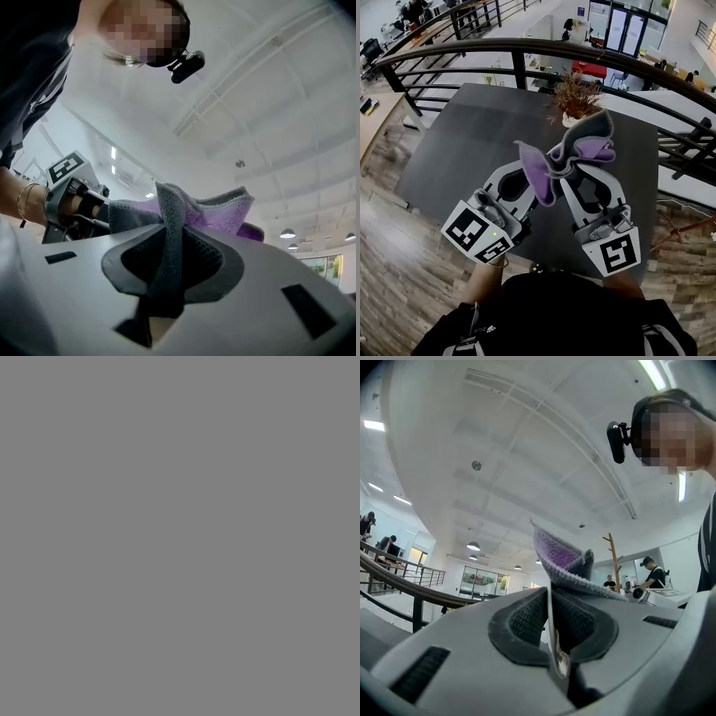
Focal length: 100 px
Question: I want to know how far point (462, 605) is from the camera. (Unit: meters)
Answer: 0.52 metres

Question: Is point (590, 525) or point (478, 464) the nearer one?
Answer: Point (478, 464)

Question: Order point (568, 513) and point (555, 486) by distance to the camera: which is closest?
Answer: Point (555, 486)

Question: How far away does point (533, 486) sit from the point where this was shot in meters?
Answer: 2.83 metres

